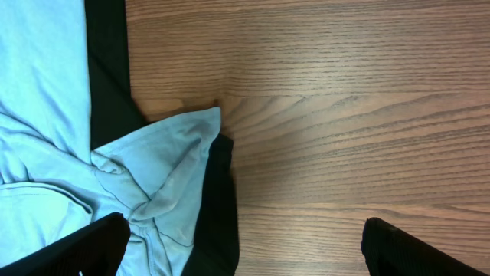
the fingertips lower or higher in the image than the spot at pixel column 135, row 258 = higher
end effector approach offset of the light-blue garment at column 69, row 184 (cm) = 15.9
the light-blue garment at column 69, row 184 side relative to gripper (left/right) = left
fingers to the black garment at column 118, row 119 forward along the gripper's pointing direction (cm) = 17.8
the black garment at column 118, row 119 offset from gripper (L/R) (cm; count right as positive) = -13.7
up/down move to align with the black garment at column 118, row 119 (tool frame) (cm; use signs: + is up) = -2.6
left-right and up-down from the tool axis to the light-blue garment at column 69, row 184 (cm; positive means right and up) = (-20.2, -9.9)
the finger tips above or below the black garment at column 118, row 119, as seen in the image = below
